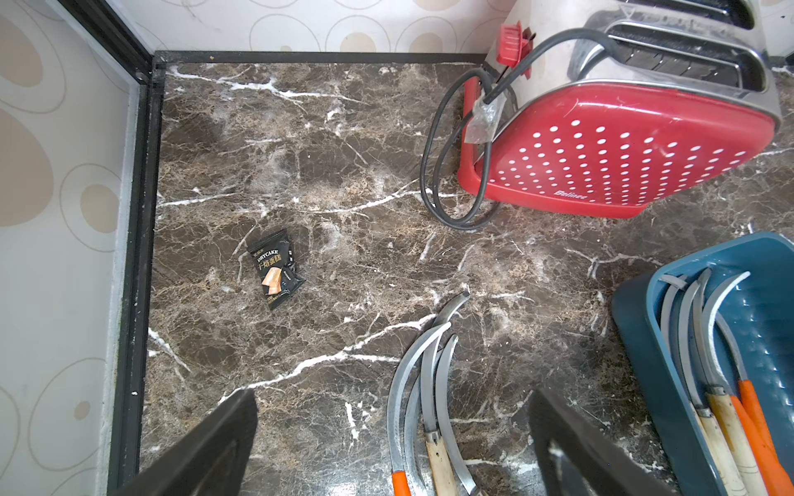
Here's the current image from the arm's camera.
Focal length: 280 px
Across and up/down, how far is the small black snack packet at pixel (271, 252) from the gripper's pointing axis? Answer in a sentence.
The in-plane displacement from the gripper axis to the small black snack packet at pixel (271, 252) amounts to 14.7 centimeters left and 6.8 centimeters down.
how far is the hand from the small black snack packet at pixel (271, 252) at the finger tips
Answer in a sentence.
The small black snack packet at pixel (271, 252) lies roughly 28.5 centimeters from the fingertips.
